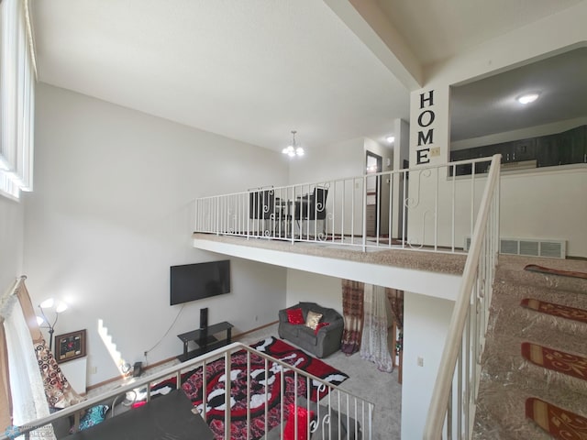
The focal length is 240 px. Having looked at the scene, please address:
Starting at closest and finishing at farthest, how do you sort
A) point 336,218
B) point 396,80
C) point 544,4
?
1. point 544,4
2. point 396,80
3. point 336,218

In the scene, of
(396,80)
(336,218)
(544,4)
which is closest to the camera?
(544,4)

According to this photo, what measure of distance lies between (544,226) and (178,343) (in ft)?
18.8

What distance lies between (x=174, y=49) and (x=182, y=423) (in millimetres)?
3261

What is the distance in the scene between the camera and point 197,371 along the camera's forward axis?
4316 millimetres

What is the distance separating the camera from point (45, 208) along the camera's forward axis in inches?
134

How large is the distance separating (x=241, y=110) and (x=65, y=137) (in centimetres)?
260

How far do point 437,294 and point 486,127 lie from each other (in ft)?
14.0

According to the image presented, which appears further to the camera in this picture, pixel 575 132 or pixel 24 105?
pixel 575 132

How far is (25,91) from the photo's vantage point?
2262 millimetres

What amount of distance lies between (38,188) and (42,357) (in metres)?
2.19

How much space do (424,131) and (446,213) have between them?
1.01m

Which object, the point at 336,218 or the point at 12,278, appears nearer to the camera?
the point at 12,278

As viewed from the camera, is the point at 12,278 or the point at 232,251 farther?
the point at 232,251

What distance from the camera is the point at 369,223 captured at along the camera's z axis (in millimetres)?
5523

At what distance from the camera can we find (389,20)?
2.29m

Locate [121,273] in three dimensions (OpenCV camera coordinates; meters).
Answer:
(-2.89, 0.90, 4.07)

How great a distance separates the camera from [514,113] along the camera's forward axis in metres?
3.91

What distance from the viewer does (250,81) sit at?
3225mm

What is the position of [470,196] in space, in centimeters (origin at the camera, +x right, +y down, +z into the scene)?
(197, -26, 271)

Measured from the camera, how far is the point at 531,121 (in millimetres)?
4172

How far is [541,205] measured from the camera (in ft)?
7.79

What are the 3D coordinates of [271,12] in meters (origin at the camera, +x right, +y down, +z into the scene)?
(-0.20, -1.85, 2.16)
